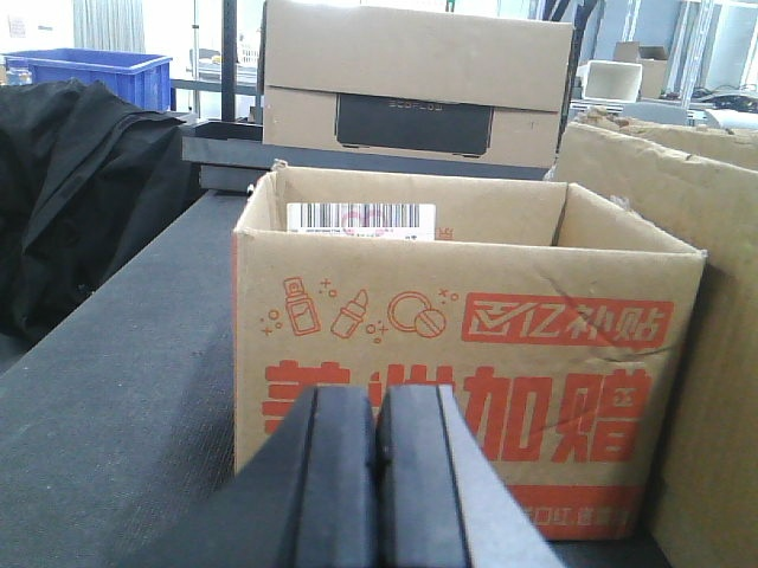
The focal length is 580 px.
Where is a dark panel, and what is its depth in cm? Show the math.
Pixel: (413, 126)
Edges: (336, 119), (490, 132)
Size in pixels = √((490 - 336)² + (132 - 119)²) = 155 px
Physical size ≈ 23.4 cm
Depth = focal length · physical size / size in pixels = 580 · 23.4 / 155 = 87.6 cm
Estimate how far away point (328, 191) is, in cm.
40.1
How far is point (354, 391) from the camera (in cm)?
9.8
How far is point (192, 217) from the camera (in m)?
0.81
